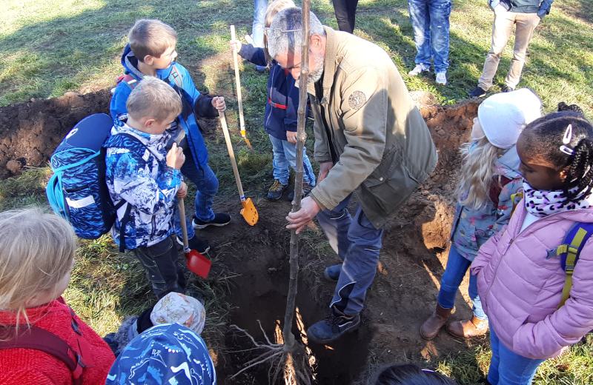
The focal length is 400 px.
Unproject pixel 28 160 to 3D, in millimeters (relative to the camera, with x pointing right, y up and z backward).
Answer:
(-3383, 407, -5023)

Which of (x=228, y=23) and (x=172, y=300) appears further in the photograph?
(x=228, y=23)

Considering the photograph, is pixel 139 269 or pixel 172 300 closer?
pixel 172 300

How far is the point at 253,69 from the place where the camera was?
7.07 metres

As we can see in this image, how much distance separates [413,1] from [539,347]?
584 centimetres

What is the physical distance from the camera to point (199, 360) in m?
1.30

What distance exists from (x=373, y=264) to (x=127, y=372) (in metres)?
1.86

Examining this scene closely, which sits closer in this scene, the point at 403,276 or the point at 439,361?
the point at 439,361

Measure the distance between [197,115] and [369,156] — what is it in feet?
6.17

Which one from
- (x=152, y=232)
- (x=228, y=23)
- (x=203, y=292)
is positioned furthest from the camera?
(x=228, y=23)

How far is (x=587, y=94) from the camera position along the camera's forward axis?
586 cm

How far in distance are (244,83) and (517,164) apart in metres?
5.26

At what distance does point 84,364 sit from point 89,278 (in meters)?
2.13

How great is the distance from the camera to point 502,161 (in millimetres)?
2111

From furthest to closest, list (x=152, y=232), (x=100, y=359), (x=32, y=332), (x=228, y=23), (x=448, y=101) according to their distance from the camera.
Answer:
(x=228, y=23)
(x=448, y=101)
(x=152, y=232)
(x=100, y=359)
(x=32, y=332)

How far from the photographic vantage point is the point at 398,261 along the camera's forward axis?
142 inches

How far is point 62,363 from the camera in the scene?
4.47 ft

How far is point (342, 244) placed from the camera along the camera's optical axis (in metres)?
3.30

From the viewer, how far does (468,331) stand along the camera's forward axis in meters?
2.88

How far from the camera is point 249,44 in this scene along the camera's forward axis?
166 inches

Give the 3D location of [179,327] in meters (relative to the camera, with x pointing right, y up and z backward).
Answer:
(-0.41, -0.48, -1.40)

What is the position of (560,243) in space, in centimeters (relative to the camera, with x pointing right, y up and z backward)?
(109, -21, -165)

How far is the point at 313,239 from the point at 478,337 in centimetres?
160
